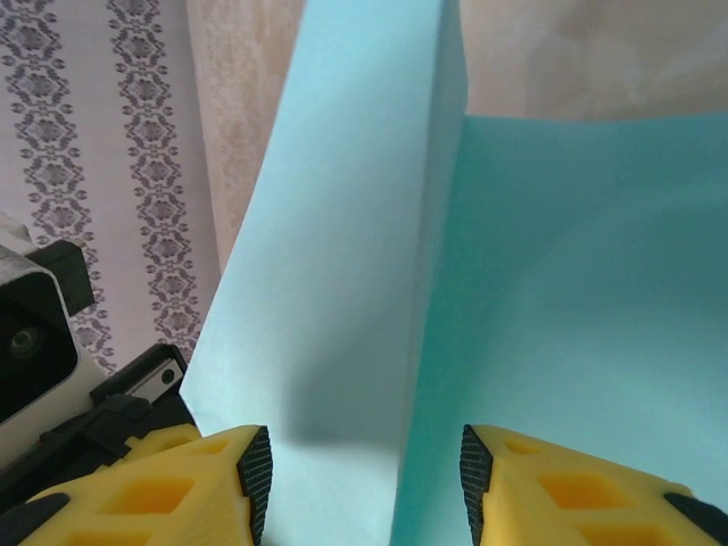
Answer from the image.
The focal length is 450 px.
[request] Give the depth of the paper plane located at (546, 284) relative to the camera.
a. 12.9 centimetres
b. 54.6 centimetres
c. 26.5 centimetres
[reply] a
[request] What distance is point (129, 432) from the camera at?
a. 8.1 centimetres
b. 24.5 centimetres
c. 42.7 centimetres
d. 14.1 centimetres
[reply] d
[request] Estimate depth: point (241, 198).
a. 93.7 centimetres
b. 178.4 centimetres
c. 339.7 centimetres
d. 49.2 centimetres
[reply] d
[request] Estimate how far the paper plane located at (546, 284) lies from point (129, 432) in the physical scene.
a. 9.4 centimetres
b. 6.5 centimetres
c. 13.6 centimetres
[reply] c
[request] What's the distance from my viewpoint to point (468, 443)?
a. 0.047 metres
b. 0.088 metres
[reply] b
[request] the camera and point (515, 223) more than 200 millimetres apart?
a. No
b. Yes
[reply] a
